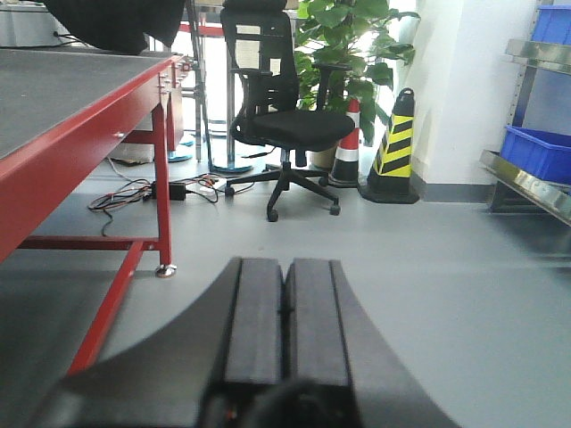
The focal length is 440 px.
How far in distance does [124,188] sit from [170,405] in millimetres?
2530

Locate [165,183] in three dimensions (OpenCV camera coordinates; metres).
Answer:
(-0.395, -0.033, 1.576)

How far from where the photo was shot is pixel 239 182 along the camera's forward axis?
7.905 ft

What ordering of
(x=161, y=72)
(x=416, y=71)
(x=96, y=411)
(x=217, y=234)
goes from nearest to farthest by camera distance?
1. (x=96, y=411)
2. (x=161, y=72)
3. (x=217, y=234)
4. (x=416, y=71)

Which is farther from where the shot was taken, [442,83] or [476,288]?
[442,83]

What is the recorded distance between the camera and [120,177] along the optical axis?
2603 mm

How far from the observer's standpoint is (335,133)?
211.6cm

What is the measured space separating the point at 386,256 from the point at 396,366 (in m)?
1.901

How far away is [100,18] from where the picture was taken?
5.340 ft

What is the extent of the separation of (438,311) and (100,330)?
112.1 cm

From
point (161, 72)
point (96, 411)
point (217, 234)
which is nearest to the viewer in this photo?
point (96, 411)

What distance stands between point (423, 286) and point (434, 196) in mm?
896

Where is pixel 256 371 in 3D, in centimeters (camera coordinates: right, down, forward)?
(-0.3, 3.1, 7.7)

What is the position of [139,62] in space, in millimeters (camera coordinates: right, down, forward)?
(-464, -443, 1507)

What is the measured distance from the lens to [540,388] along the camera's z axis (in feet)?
4.150

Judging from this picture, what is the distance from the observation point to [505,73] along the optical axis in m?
2.223

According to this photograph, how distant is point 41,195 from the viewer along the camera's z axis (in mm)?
621

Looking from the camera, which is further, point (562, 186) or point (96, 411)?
point (562, 186)

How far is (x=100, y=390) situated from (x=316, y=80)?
8.290 feet

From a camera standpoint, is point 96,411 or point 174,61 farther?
point 174,61

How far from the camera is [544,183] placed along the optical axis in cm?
181.5

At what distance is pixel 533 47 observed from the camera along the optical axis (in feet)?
6.276

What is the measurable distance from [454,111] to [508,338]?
124.6 centimetres
